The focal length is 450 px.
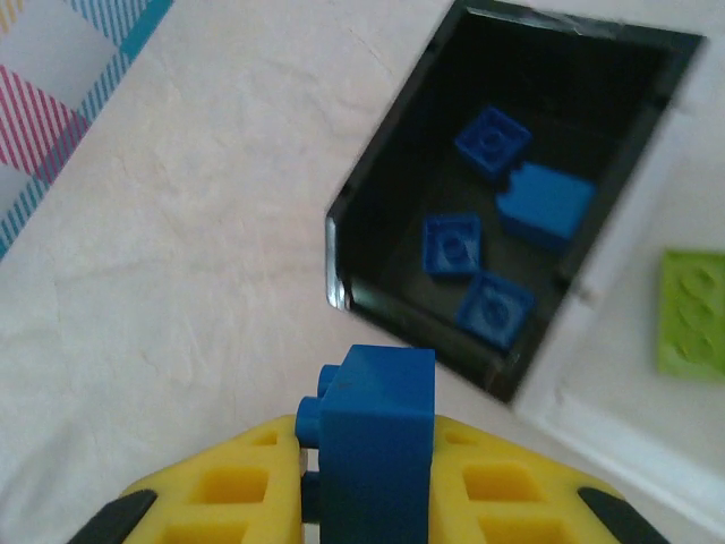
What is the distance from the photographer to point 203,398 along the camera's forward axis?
1.056 feet

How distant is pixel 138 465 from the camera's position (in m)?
0.327

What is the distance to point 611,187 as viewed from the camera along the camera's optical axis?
18.4 cm

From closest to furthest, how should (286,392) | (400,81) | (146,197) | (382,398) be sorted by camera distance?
(382,398), (286,392), (400,81), (146,197)

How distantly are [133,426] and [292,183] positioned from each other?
223 millimetres

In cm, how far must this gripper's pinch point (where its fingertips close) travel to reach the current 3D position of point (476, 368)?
14.4

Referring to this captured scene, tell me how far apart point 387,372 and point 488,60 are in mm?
238

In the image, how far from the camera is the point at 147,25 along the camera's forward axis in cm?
51.5

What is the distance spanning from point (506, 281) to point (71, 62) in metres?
0.506

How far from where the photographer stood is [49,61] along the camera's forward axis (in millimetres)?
459

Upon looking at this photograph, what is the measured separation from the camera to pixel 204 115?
400 millimetres

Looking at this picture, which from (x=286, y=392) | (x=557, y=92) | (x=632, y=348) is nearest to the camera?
(x=632, y=348)

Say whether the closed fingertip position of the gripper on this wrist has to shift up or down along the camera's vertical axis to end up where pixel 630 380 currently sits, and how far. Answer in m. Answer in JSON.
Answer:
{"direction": "down", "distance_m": 0.020}

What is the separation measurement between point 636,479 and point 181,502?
20.5 centimetres

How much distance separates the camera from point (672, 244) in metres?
0.237

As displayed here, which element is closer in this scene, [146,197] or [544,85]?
[544,85]

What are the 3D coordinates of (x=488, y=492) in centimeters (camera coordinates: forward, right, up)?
(7.1, 2.1, -3.5)

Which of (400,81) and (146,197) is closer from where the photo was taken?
(400,81)

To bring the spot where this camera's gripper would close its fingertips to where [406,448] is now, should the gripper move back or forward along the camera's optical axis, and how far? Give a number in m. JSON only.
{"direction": "back", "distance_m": 0.018}

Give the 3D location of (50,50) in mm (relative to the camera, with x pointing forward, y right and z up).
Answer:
(456, -317, 230)

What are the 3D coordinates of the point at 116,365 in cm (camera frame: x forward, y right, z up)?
(36.0, -19.7, -7.5)

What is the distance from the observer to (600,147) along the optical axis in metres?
0.264

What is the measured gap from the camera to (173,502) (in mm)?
60

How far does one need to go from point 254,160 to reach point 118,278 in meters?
0.158

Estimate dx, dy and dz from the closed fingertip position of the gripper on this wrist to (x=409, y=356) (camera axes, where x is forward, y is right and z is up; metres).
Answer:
(0.005, 0.010, 0.017)

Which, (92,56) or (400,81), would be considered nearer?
(400,81)

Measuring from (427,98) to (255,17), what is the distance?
0.251 meters
